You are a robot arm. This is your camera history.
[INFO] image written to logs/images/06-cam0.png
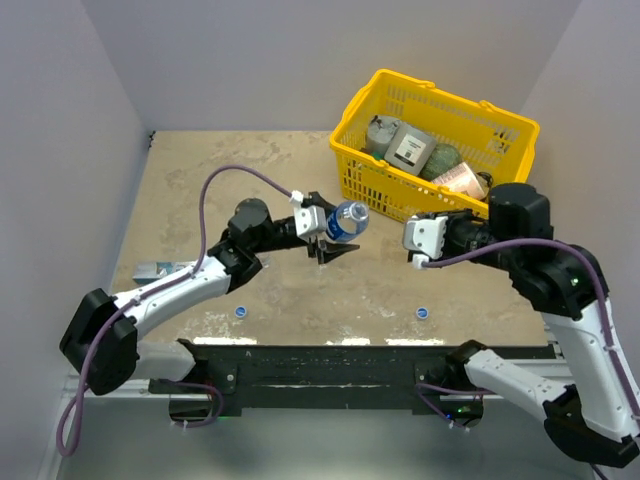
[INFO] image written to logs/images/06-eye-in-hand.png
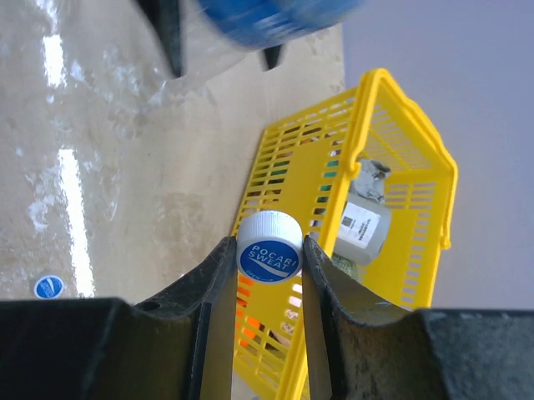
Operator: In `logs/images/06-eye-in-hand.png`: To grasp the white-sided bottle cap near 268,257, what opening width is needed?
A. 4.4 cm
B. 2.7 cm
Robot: B.
